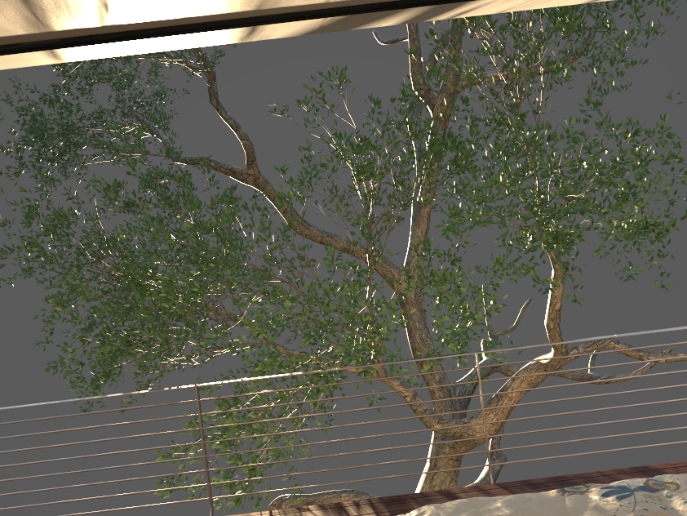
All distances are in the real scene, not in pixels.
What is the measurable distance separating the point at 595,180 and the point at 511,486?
126 inches

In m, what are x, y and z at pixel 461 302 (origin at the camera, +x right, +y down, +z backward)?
(1.18, 0.44, -7.12)

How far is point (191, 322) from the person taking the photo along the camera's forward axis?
9.59m

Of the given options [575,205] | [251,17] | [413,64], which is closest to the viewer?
[251,17]

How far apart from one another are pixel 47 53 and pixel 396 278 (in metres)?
9.04

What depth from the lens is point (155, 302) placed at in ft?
30.2

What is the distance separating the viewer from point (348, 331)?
23.1ft

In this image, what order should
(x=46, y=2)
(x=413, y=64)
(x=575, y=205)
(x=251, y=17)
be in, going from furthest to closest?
(x=413, y=64), (x=575, y=205), (x=251, y=17), (x=46, y=2)

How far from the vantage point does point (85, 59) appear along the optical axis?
4032mm

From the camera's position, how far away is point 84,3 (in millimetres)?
2662

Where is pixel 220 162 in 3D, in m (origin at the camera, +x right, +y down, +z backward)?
(-1.90, -1.48, -11.51)

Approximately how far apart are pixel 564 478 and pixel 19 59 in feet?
12.0

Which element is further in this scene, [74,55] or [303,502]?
[303,502]

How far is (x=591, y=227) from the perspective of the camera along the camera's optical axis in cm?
593

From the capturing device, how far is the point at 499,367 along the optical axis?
43.1ft

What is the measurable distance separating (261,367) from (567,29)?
15.2 ft

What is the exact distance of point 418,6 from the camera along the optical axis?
322 cm

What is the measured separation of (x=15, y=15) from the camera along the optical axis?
108 inches

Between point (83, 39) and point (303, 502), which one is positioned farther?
point (303, 502)

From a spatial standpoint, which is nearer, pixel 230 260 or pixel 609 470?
pixel 609 470

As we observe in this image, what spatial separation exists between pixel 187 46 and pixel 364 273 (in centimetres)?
385

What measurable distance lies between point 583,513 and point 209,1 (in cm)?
223

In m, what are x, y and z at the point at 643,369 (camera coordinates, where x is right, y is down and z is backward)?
(5.69, 2.12, -13.22)
